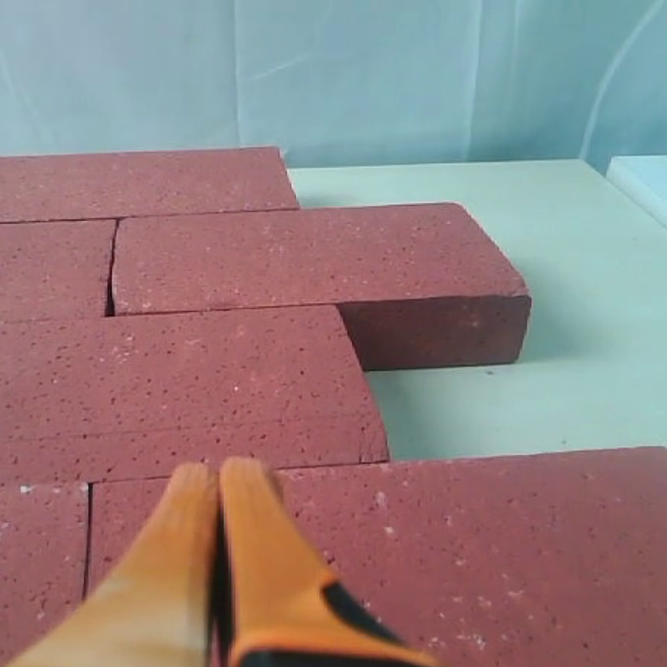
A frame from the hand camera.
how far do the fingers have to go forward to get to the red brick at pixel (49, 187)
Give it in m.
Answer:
The approach-axis offset between the TCP and the red brick at pixel (49, 187) is 0.426 meters.
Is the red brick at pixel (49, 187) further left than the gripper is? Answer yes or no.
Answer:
Yes.
